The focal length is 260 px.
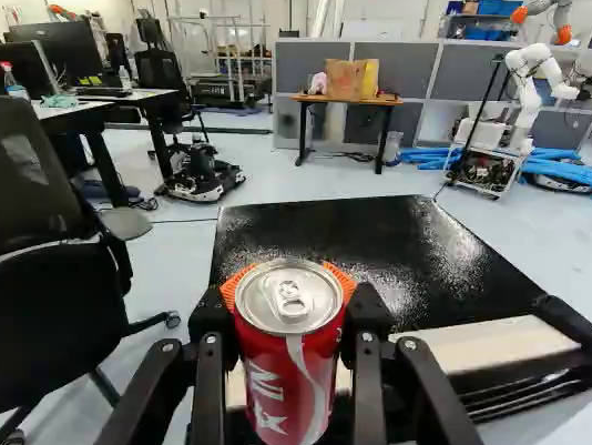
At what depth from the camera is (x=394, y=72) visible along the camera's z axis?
279.5 cm

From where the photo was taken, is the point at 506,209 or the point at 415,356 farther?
the point at 506,209

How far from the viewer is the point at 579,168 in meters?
2.580

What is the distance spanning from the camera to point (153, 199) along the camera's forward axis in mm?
2174

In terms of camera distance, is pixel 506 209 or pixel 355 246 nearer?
pixel 355 246

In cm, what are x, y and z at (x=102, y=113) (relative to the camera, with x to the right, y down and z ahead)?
(-122.3, -68.6, 164.5)

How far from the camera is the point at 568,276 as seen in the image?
5.207ft

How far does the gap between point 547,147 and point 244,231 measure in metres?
3.963

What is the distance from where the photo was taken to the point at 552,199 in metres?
2.473

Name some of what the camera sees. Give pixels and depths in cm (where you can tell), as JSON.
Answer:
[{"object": "small fridge", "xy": [342, 248], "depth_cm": 44.1}, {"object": "red drink can", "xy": [286, 380]}]

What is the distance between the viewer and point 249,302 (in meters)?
0.138

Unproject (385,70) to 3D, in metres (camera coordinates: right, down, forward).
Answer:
(0.921, -1.573, 2.796)

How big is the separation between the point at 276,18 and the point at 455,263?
7.749m

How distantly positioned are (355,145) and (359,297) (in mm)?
3320

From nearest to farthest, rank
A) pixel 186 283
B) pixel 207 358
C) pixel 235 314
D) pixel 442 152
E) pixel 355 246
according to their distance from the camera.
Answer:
pixel 207 358 → pixel 235 314 → pixel 355 246 → pixel 186 283 → pixel 442 152

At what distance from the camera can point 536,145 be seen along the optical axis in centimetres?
302.5

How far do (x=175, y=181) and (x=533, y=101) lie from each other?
296.3 cm

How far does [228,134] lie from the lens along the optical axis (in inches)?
161.98
